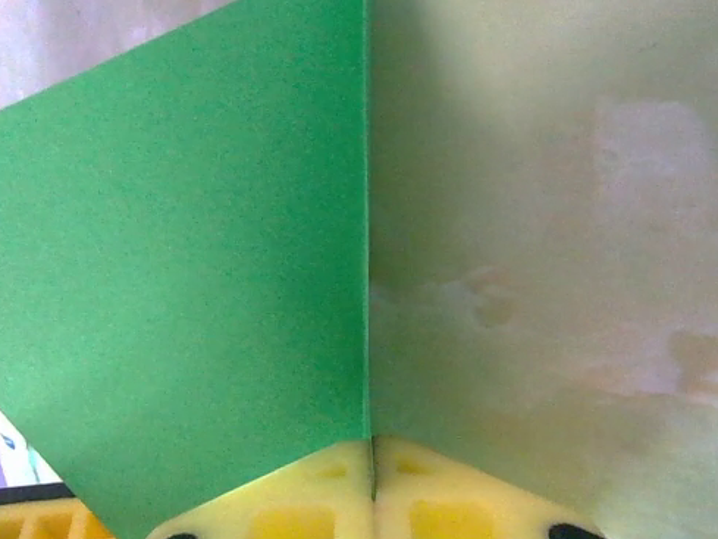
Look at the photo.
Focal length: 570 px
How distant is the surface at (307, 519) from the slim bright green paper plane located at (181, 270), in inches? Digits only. 1.7
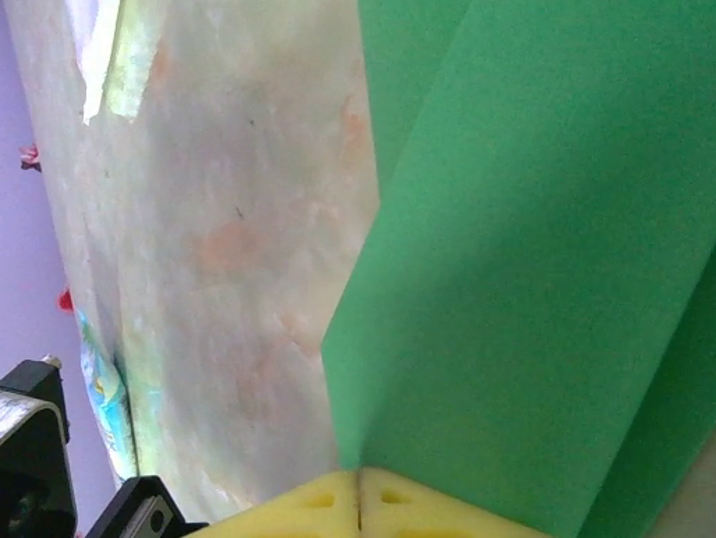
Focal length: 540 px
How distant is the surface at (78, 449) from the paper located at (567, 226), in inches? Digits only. 27.5
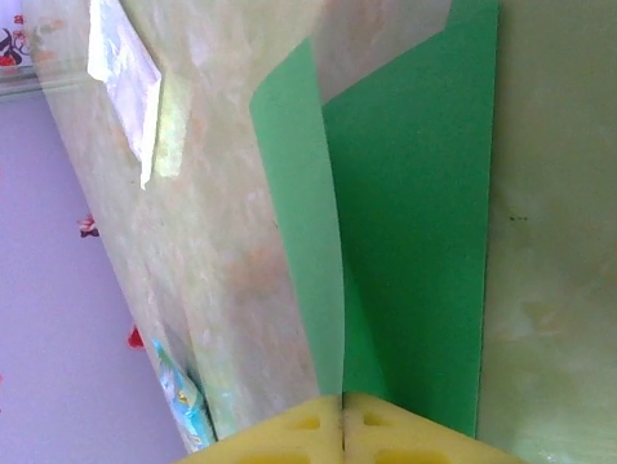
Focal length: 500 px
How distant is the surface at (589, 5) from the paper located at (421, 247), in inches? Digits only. 2.7
